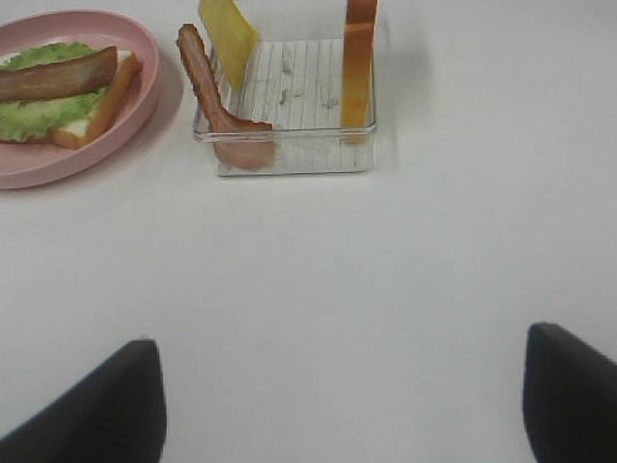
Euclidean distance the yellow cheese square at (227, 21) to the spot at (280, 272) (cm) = 23.9
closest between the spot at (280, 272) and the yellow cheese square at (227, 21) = spot at (280, 272)
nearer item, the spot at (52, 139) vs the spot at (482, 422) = spot at (482, 422)
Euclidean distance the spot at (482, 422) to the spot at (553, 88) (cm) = 29.6
